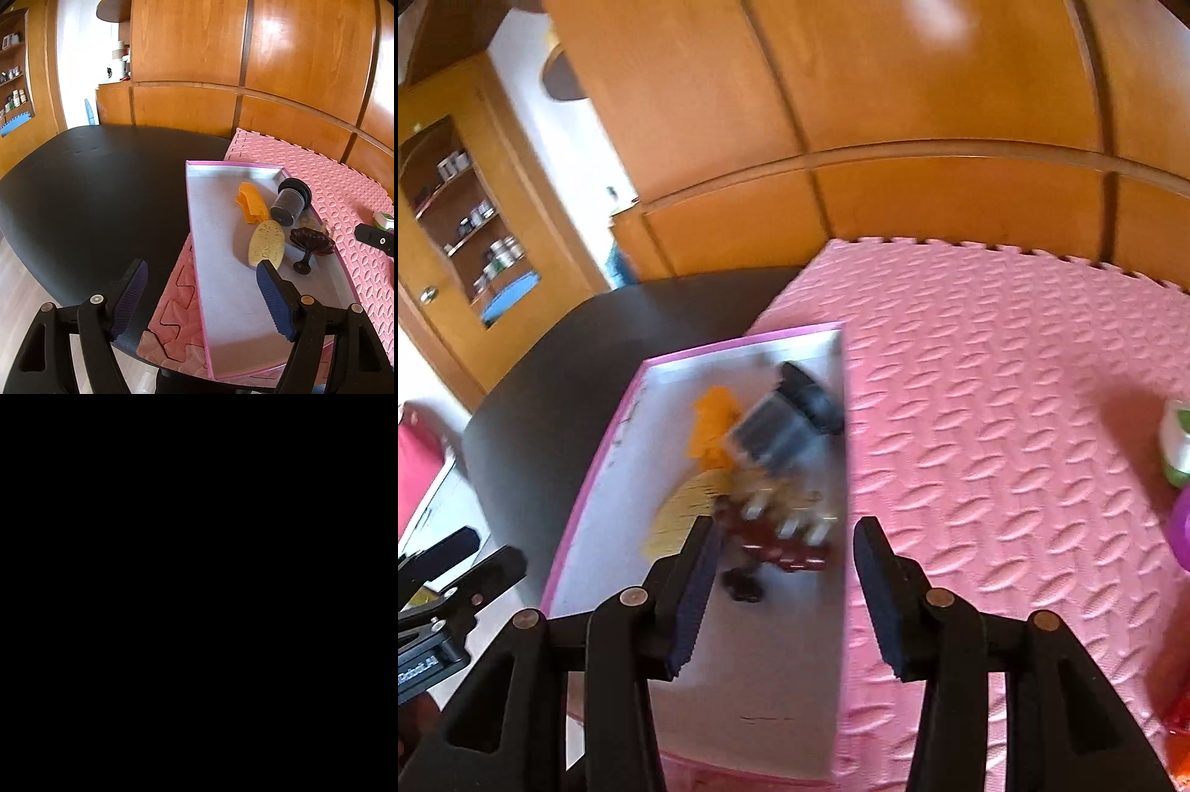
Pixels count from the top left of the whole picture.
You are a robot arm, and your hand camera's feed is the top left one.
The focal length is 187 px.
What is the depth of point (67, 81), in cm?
100.7
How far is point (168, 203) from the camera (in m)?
0.310
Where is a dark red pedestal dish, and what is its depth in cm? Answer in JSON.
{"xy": [312, 246], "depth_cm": 18.7}
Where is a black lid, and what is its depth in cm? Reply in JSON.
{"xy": [304, 189], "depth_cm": 24.1}
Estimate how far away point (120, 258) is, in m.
0.232
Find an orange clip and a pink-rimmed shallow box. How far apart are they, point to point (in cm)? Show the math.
Orange clip: pixel (251, 202), depth: about 24.9 cm
Pink-rimmed shallow box: pixel (202, 243), depth: about 22.4 cm
Offset in the image plane: about 8.4 cm
Depth offset = 24.9 - 22.4 = 2.5 cm
Total distance = sqrt(offset in the image plane^2 + depth offset^2) = sqrt(8.4^2 + 2.5^2) = 8.8 cm
